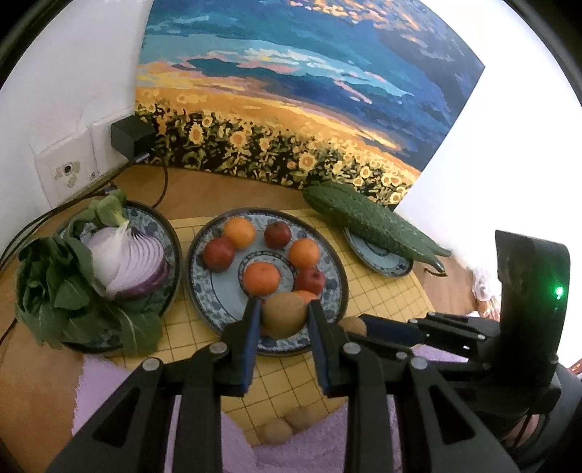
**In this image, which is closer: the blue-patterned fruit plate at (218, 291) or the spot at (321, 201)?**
blue-patterned fruit plate at (218, 291)

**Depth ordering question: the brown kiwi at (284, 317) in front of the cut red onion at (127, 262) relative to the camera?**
yes

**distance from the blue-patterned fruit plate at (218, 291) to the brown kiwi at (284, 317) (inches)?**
4.5

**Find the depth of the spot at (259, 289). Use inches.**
8.0

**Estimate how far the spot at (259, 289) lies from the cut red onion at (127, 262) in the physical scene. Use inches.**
4.7

